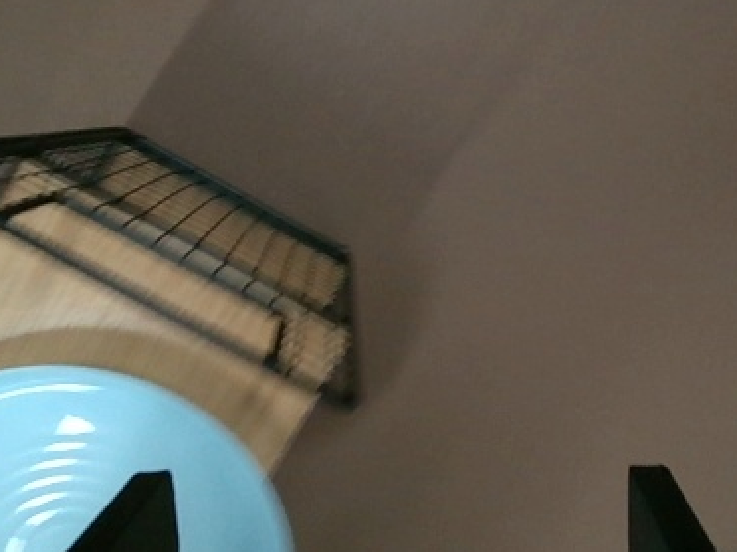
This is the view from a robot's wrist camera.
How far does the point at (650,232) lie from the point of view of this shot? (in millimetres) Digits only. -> 491
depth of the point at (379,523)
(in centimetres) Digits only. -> 53.0
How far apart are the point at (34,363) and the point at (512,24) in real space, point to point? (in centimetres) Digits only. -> 31.8
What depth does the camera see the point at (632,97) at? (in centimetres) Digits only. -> 47.0
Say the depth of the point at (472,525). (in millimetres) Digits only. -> 534
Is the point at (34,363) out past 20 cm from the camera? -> Yes
